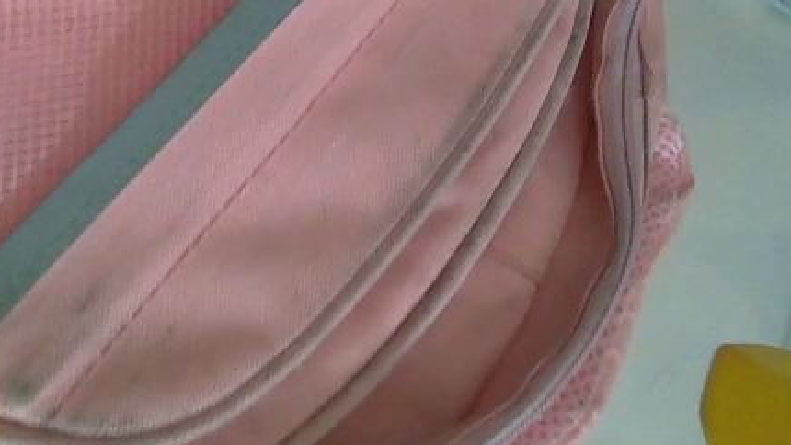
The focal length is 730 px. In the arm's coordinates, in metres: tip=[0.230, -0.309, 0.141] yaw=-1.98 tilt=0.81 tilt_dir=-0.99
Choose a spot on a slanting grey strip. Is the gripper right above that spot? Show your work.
Slanting grey strip: pixel (243, 45)
Going straight down, the gripper lands at: (209, 347)
Gap right in the picture: about 0.001 m
Gap up in the picture: about 0.057 m
Picture right, in the arm's axes = (cos(yaw), sin(yaw)) = (cos(-1.98), sin(-1.98)) = (-0.398, -0.917)
Picture up, in the arm's axes = (-sin(yaw), cos(yaw)) = (0.917, -0.398)
Move = gap right * picture right + gap up * picture up = 0.001 * (-0.398, -0.917) + 0.057 * (0.917, -0.398) = (0.052, -0.024) m
Goal = tip + move = (0.230, -0.309) + (0.052, -0.024) = (0.282, -0.333) m
Distance to move = sqrt(0.052^2 + (-0.024)^2) = 0.057 m
Lined up (within 0.02 m)? 0.057 >= 0.02, so no
